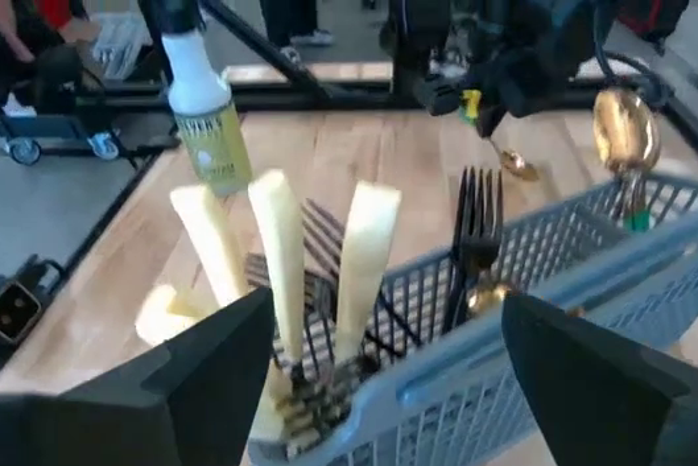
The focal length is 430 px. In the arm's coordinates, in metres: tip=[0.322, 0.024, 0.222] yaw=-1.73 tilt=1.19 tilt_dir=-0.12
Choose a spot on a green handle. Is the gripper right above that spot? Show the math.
Green handle: pixel (639, 221)
Spot straight below the gripper: (396, 382)
Offset right in the picture ~ 0.187 m
Offset up in the picture ~ 0.170 m
Picture right, in the arm's axes = (cos(yaw), sin(yaw)) = (cos(-1.73), sin(-1.73)) = (-0.159, -0.987)
Picture up, in the arm's axes = (-sin(yaw), cos(yaw)) = (0.987, -0.159)
Move = offset right * picture right + offset up * picture up = 0.187 * (-0.159, -0.987) + 0.170 * (0.987, -0.159) = (0.138, -0.212) m
New position = tip + move = (0.322, 0.024) + (0.138, -0.212) = (0.460, -0.188) m
Distance to move = sqrt(0.138**2 + (-0.212)**2) = 0.253 m
Lined up (within 0.02 m)? 0.253 >= 0.02, so no
